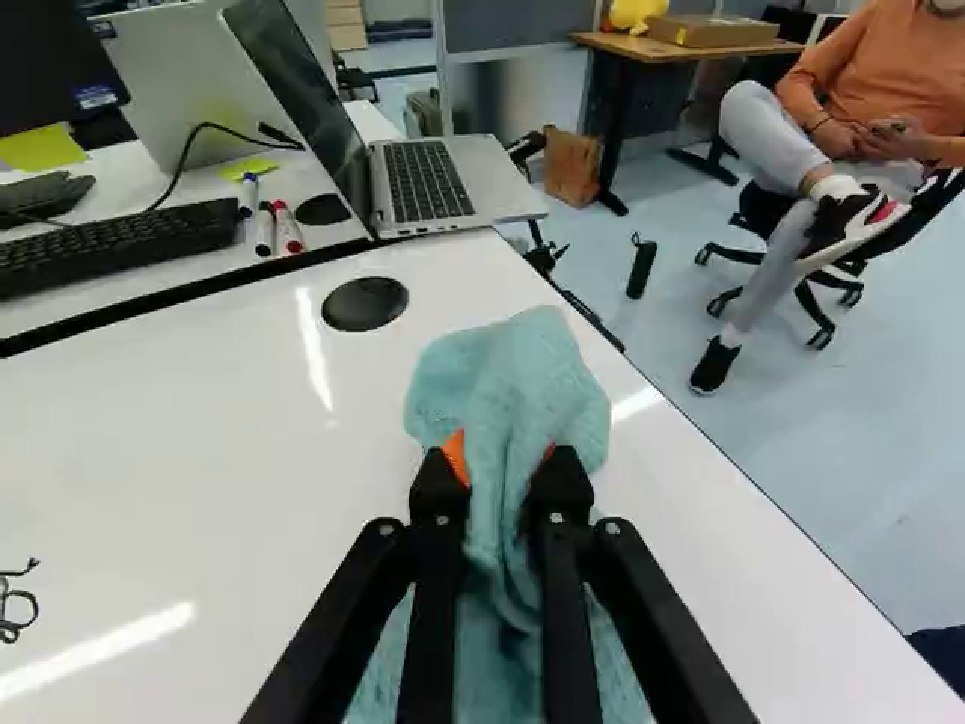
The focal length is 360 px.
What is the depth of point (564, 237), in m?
1.931
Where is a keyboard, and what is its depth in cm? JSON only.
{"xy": [113, 243], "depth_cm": 40.0}
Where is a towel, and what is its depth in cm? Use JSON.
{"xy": [526, 376], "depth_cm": 13.6}
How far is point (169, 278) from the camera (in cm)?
40.6
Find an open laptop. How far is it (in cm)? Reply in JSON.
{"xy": [430, 183], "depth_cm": 52.4}
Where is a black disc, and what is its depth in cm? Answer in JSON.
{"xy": [365, 305], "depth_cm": 37.7}
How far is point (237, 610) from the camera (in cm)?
20.6
